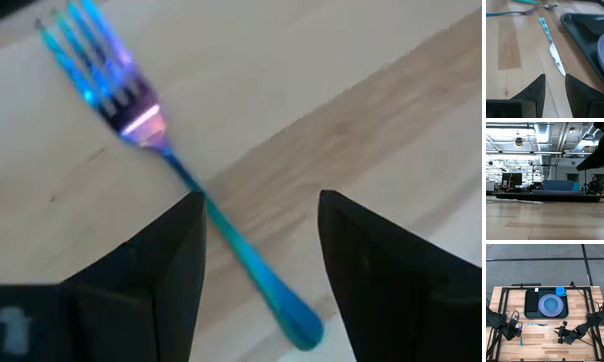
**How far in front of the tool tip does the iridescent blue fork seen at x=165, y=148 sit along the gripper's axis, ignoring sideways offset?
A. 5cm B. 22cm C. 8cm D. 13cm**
C.

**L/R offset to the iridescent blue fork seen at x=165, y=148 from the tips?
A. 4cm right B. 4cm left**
B.

